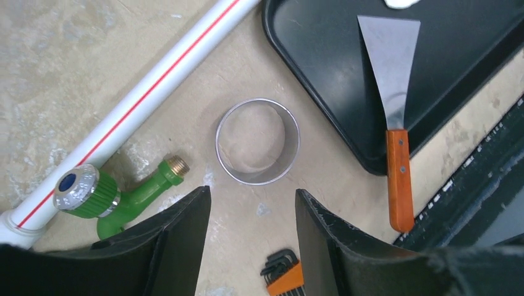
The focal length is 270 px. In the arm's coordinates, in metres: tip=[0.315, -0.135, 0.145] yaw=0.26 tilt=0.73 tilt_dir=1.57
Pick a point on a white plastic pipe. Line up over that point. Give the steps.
White plastic pipe: pixel (24, 220)
Spot straight below the gripper: (228, 155)
Error right in the picture ≈ -0.168 m
Error up in the picture ≈ -0.043 m
Picture right, in the arm's axes = (cos(yaw), sin(yaw)) = (cos(0.26), sin(0.26)) = (0.966, 0.257)
Picture up, in the arm's axes = (-sin(yaw), cos(yaw)) = (-0.257, 0.966)
Move = error right * picture right + error up * picture up = -0.168 * (0.966, 0.257) + (-0.043) * (-0.257, 0.966) = (-0.151, -0.085) m
Goal = tip + move = (0.315, -0.135) + (-0.151, -0.085) = (0.164, -0.220) m
Distance to move = sqrt((-0.151)^2 + (-0.085)^2) = 0.173 m
Already lined up (within 0.02 m)? 0.173 >= 0.02, so no
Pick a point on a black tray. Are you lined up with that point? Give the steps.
Black tray: pixel (472, 29)
Spot straight below the gripper: (228, 155)
Error right in the picture ≈ 0.305 m
Error up in the picture ≈ 0.151 m
Picture right, in the arm's axes = (cos(yaw), sin(yaw)) = (cos(0.26), sin(0.26)) = (0.966, 0.257)
Picture up, in the arm's axes = (-sin(yaw), cos(yaw)) = (-0.257, 0.966)
Move = error right * picture right + error up * picture up = 0.305 * (0.966, 0.257) + 0.151 * (-0.257, 0.966) = (0.256, 0.224) m
Goal = tip + move = (0.315, -0.135) + (0.256, 0.224) = (0.571, 0.089) m
Distance to move = sqrt(0.256^2 + 0.224^2) = 0.340 m
Lined up (within 0.02 m)? 0.340 >= 0.02, so no
